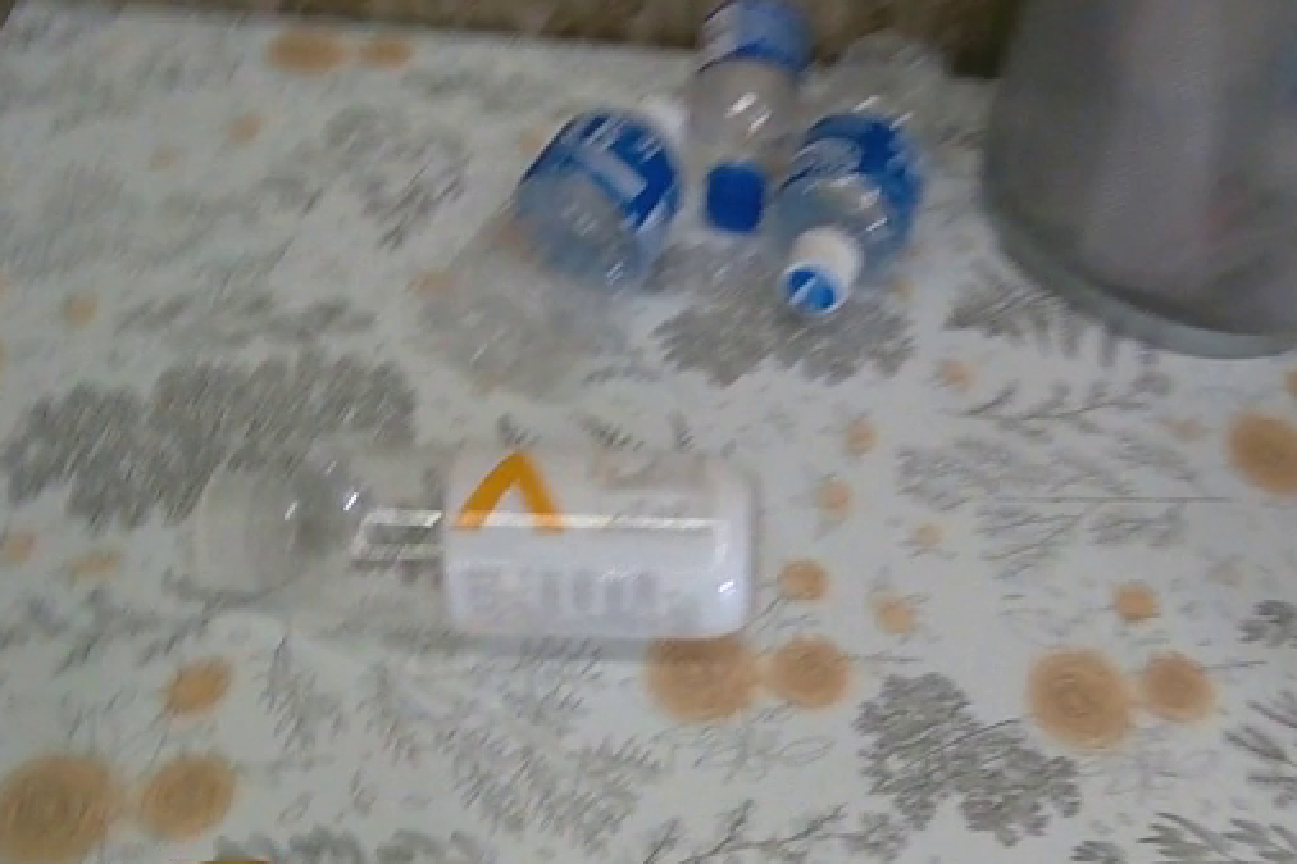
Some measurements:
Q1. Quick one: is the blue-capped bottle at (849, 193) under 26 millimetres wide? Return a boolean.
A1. False

